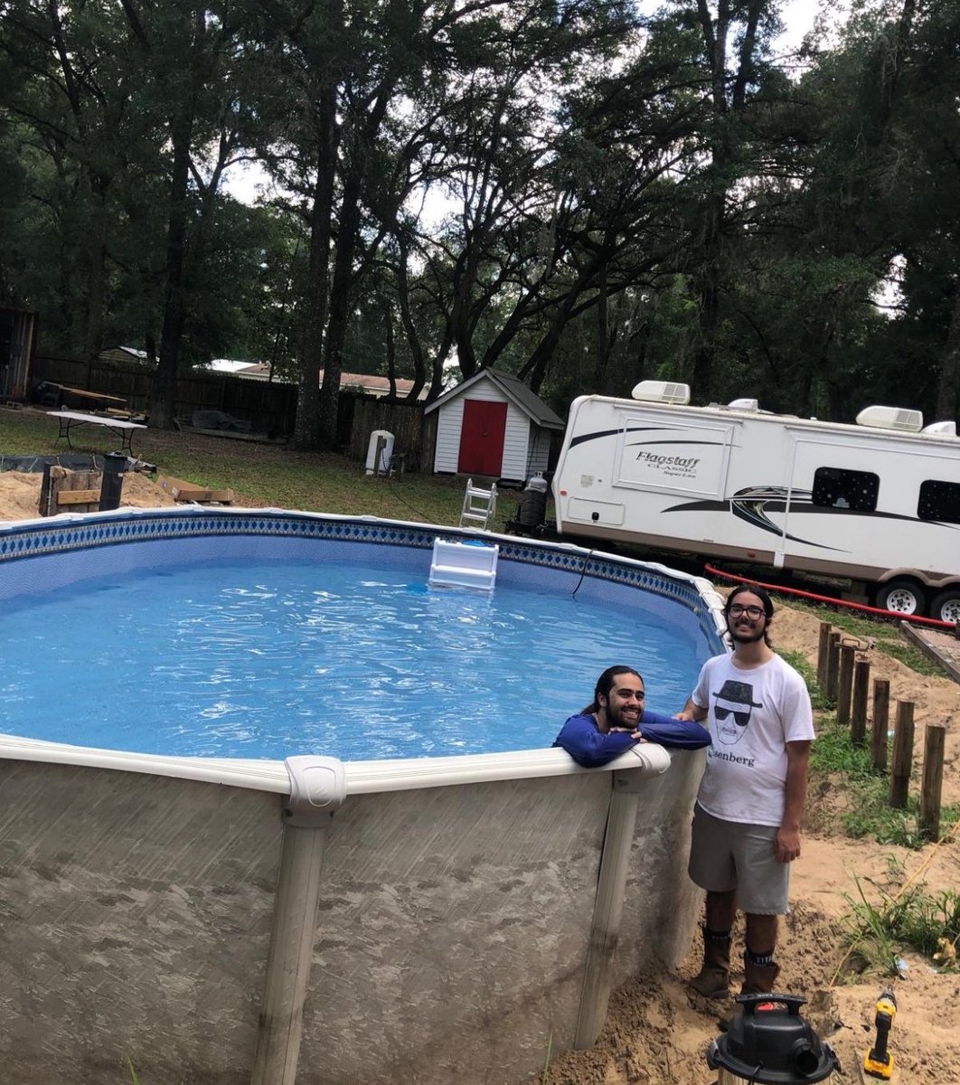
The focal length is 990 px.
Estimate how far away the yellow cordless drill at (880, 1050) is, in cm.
314.1
